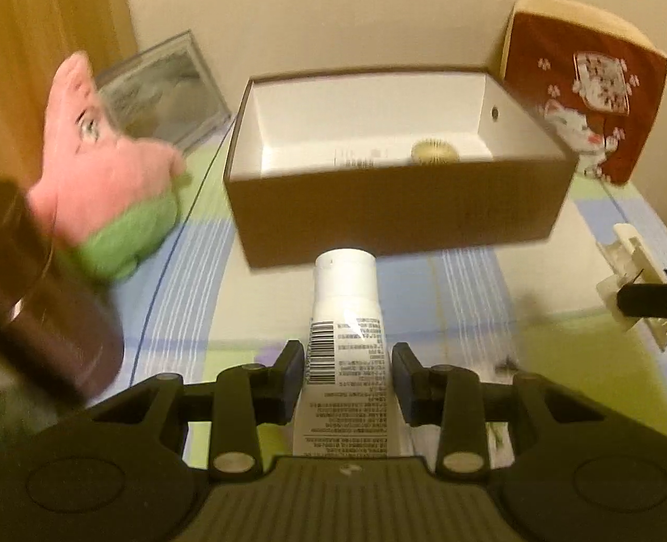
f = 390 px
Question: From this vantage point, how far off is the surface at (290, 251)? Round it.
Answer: 0.39 m

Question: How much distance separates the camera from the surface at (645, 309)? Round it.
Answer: 0.16 m

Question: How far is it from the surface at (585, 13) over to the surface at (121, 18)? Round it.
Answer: 0.71 m

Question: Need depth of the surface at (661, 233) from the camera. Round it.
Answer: 0.41 m

